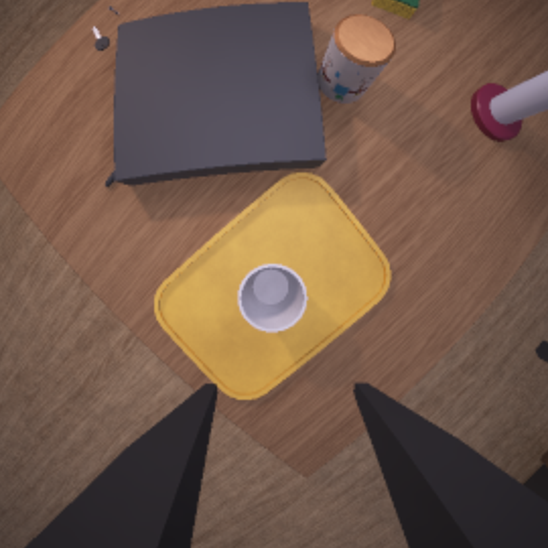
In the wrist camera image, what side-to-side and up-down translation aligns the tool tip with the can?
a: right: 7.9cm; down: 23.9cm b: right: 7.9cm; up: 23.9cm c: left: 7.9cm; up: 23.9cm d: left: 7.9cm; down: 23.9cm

b

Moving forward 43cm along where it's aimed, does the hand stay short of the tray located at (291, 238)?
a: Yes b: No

b

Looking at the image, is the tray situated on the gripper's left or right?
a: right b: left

a

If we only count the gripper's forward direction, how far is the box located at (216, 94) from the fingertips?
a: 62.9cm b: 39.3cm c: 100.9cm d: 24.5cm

d

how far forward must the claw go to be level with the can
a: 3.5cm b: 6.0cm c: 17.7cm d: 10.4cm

c

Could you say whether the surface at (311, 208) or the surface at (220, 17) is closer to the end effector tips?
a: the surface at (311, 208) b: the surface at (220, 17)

a

